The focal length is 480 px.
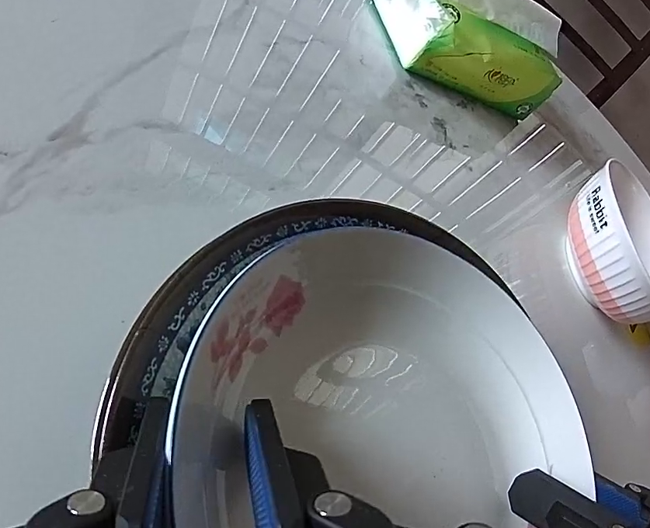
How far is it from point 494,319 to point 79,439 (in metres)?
0.162

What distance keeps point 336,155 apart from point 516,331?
0.119 metres

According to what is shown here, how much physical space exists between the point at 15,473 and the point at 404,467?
13.2 centimetres

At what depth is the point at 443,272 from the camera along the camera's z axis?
182 millimetres

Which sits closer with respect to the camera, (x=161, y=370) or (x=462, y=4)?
(x=161, y=370)

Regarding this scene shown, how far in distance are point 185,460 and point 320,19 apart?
28.8cm

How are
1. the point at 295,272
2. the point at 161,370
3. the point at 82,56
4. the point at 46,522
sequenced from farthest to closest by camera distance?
the point at 82,56, the point at 295,272, the point at 161,370, the point at 46,522

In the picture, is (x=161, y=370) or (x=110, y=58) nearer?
(x=161, y=370)

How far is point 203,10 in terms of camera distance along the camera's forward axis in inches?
9.54

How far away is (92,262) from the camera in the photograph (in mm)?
150

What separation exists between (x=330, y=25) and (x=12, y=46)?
20.2cm

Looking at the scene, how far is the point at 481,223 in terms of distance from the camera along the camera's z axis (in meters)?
0.273

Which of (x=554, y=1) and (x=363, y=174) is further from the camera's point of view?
(x=554, y=1)

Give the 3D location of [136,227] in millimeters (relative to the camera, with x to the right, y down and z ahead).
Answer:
(-69, -14, 164)

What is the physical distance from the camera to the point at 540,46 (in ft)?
1.031

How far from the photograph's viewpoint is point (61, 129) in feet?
0.544

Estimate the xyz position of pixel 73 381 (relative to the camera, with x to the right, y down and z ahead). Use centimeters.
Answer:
(-7.8, 3.7, 13.1)

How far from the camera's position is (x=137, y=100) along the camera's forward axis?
0.624ft

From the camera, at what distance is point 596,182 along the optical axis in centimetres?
28.2

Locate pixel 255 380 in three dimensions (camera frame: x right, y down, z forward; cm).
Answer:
(-2.0, 3.4, 13.4)

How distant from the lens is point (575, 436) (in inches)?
6.84

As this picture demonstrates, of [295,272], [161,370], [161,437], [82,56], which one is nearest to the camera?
[161,437]

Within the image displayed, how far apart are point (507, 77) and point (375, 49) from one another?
3.90 inches
